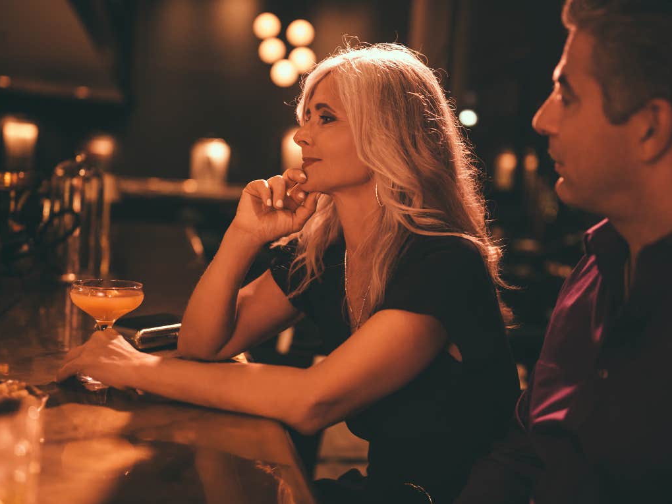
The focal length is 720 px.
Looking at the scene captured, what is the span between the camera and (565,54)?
1.17m

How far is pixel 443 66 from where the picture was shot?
3893mm

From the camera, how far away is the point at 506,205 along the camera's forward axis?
9.13 m

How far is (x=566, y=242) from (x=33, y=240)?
422cm

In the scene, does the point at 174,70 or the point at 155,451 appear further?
the point at 174,70

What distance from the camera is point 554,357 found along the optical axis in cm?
131

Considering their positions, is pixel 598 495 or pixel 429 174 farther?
pixel 429 174

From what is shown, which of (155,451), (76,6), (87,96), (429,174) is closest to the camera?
(155,451)

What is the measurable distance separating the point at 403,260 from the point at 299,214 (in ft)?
1.20

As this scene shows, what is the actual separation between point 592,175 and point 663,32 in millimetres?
229

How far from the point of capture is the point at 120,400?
1.22 metres

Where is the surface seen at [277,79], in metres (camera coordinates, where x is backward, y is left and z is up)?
(-7.75, 0.63, 1.85)

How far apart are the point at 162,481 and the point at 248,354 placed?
182 cm

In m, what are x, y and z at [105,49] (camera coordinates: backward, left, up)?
(-5.80, 1.85, 1.62)

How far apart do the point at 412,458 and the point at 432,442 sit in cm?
5

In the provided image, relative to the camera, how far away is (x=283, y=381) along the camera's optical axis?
122 centimetres

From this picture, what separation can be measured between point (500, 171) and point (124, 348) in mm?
8326

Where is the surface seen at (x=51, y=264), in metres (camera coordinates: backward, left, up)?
(-2.46, 0.97, -0.04)

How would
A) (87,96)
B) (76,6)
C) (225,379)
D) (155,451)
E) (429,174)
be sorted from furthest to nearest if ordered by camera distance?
(87,96)
(76,6)
(429,174)
(225,379)
(155,451)

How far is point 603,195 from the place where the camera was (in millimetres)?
1128

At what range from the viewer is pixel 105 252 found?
9.36 ft

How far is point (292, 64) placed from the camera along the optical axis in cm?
793

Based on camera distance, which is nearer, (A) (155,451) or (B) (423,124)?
(A) (155,451)
